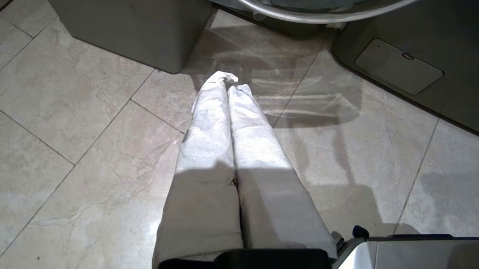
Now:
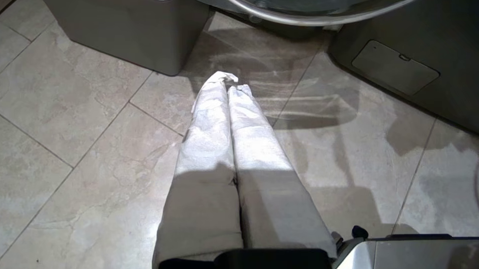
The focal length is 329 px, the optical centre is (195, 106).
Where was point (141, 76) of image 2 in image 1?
[142, 73]
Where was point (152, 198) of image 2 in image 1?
[153, 196]
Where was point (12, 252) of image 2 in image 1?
[14, 248]
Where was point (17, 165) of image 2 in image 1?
[18, 162]
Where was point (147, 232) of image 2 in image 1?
[148, 230]
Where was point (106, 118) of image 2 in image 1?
[108, 115]
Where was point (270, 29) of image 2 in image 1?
[272, 27]
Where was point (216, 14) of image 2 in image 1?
[219, 11]
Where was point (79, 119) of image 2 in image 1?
[81, 116]
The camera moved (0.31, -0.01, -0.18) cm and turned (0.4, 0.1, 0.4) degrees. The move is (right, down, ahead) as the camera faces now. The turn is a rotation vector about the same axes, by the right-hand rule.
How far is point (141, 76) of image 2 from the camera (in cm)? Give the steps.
Same point in image 1: (142, 73)
Lens distortion: small
Corrected for the turn = (142, 73) rotated by (-0.4, -0.1, -0.4) degrees = (141, 76)
Shift in x = 141 - 141 = 0 px, too small to triangulate
Depth: about 87.7 cm
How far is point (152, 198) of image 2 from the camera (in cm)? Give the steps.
Same point in image 1: (153, 196)
Lens distortion: small
Corrected for the turn = (153, 196) rotated by (-0.4, -0.1, -0.4) degrees = (153, 199)
Shift in x = 153 - 152 = 1 px, too small to triangulate
Depth: about 74.2 cm
